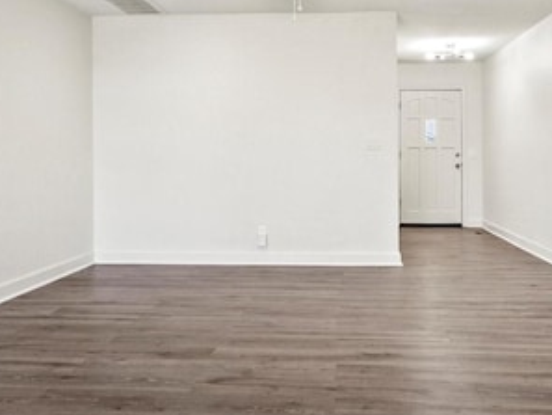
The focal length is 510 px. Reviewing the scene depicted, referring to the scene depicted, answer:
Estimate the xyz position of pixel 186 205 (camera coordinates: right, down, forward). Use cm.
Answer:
(-88, -4, 527)

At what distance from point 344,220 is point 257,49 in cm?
192

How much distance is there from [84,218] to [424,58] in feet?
16.3

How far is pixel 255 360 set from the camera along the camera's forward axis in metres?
2.83

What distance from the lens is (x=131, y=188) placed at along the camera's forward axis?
17.5 ft

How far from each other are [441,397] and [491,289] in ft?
6.82

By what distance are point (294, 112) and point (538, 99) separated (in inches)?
103

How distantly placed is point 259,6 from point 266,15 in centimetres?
30

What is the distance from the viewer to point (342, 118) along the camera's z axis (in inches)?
196

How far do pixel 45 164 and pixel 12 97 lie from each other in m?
0.68

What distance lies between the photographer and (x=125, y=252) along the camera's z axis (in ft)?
17.8

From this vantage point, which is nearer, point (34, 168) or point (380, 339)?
point (380, 339)

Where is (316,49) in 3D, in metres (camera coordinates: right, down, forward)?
(0.42, -1.59, 4.95)

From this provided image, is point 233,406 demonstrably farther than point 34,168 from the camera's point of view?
No

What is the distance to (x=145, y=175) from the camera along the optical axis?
5.29 m

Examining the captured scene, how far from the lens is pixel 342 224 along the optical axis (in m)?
5.12

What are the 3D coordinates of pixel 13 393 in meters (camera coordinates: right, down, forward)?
(-1.18, 0.83, 2.54)

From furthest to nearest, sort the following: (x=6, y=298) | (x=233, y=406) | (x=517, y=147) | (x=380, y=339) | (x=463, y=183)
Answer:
(x=463, y=183) → (x=517, y=147) → (x=6, y=298) → (x=380, y=339) → (x=233, y=406)

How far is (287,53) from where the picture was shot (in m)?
4.99

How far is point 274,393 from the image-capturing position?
95.7 inches

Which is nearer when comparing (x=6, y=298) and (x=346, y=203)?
(x=6, y=298)

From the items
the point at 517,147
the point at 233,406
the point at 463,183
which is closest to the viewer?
the point at 233,406

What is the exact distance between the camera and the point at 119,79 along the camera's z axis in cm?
522
